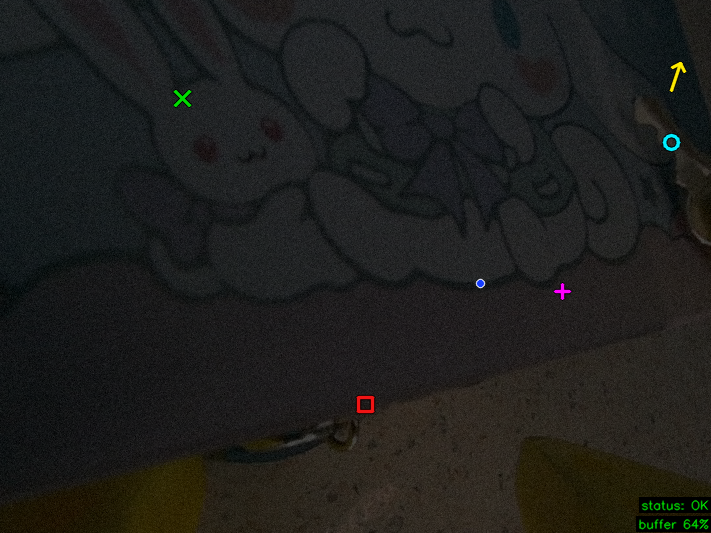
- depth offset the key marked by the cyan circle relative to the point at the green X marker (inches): 1.7
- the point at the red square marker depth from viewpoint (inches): 1.7
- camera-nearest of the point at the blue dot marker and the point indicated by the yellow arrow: point at the blue dot marker
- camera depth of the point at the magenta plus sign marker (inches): 2.5
